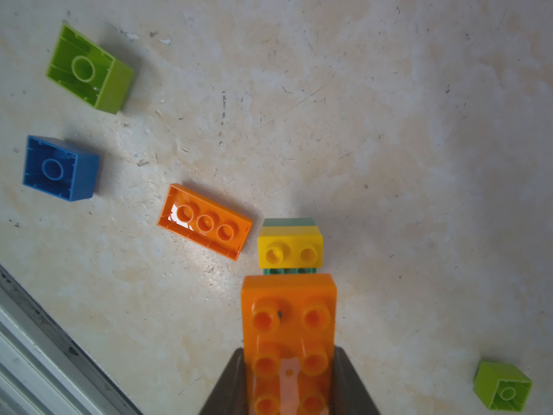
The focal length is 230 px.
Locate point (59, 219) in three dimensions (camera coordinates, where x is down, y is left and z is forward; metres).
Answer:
(0.009, 0.170, 0.194)

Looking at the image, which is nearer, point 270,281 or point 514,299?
point 270,281

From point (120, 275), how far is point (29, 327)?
0.100 meters

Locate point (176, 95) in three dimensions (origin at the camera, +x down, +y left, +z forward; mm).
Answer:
(-74, 70, 175)

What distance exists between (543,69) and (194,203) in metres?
0.271

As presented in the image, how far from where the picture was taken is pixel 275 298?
0.235ft

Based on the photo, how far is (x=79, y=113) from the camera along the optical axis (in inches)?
7.08

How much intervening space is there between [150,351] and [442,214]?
0.279 meters

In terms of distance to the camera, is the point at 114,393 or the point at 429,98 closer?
the point at 429,98

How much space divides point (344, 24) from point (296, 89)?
5.0cm

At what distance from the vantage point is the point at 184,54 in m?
0.170

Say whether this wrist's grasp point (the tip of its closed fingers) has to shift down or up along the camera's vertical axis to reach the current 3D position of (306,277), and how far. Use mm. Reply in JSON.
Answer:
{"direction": "up", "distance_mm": 34}

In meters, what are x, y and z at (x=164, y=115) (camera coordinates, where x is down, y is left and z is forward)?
(-0.061, 0.080, 0.178)

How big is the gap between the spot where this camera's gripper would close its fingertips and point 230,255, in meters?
0.101

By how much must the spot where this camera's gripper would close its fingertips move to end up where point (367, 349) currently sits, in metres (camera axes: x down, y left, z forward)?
(0.068, -0.079, 0.114)

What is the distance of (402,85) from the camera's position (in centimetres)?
16.8

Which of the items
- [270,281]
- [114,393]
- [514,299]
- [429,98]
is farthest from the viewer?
[114,393]

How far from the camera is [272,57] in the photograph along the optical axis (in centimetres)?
16.8

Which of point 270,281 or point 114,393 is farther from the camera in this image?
point 114,393

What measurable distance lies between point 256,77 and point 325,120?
0.186 feet

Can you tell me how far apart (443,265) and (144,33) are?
28.1cm

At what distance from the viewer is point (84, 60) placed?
153 millimetres

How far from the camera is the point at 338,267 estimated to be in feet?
0.635

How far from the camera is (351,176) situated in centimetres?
18.0

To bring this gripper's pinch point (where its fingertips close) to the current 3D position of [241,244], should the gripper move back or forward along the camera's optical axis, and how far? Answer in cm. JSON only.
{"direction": "forward", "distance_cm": 9.2}

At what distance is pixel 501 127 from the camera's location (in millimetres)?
170

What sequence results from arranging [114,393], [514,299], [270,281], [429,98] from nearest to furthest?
[270,281]
[429,98]
[514,299]
[114,393]
